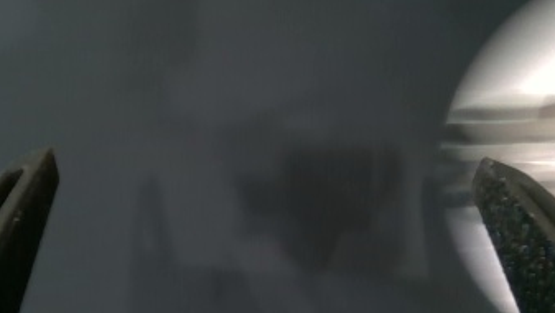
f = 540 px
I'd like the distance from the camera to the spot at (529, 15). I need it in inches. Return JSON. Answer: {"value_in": 8}
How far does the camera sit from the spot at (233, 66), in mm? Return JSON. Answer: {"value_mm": 207}
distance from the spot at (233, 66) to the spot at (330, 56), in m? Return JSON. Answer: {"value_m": 0.04}
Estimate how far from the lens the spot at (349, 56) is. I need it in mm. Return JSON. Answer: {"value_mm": 207}
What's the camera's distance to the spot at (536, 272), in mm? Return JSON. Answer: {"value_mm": 105}
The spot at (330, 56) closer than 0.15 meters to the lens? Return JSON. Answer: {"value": false}
